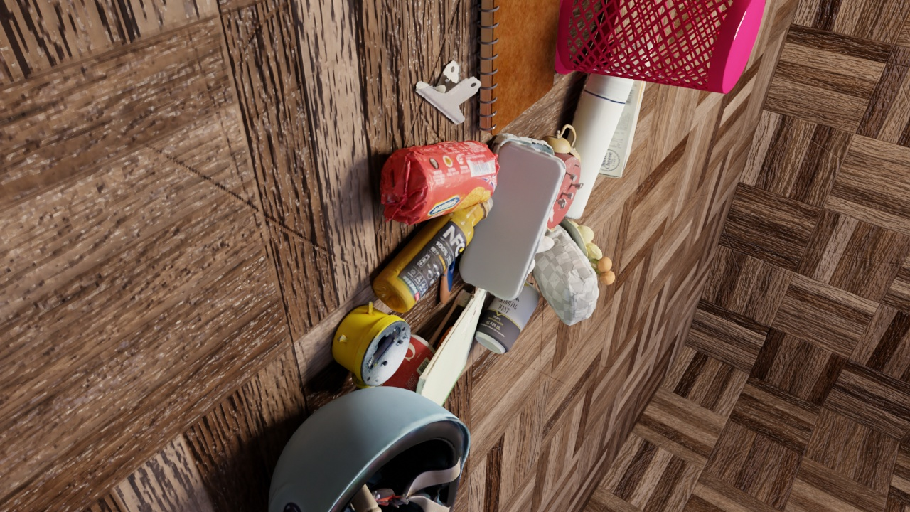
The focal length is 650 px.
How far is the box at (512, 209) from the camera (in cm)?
84.9
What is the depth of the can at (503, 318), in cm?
103.8
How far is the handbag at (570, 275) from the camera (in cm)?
103.7
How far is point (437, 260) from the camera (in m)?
0.751
